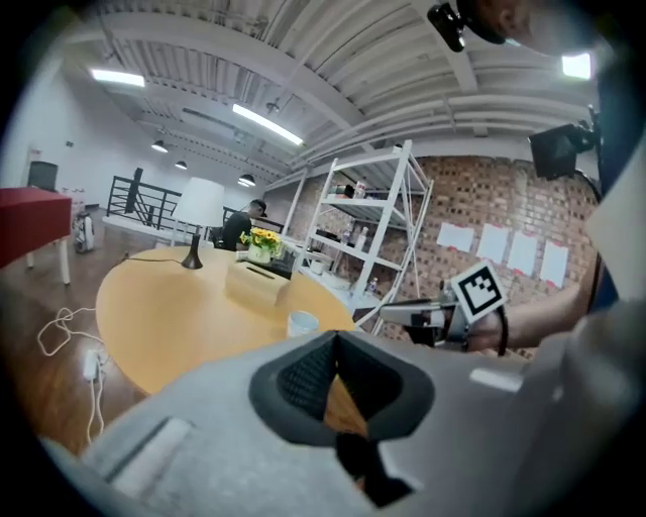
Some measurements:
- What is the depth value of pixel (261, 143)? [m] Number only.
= 2.8
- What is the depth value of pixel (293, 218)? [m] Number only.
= 3.4
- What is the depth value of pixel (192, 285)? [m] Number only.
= 0.4
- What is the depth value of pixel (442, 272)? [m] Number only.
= 1.1
